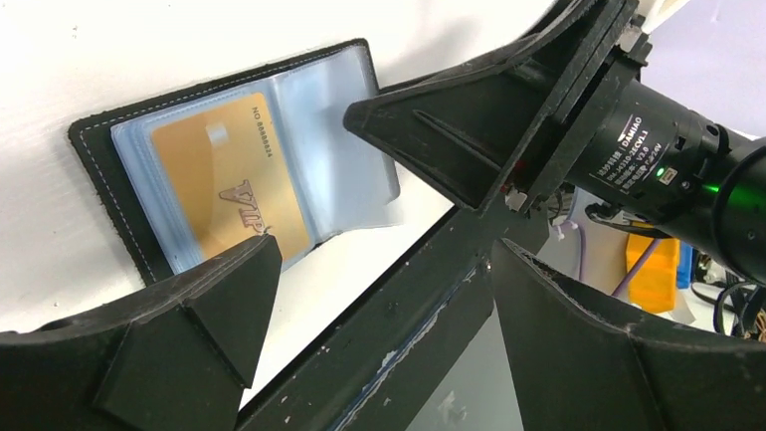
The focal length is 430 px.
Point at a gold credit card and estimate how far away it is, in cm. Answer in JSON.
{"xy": [219, 151], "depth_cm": 19.4}
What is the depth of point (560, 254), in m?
0.563
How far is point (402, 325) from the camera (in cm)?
33.1
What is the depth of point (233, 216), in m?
0.203
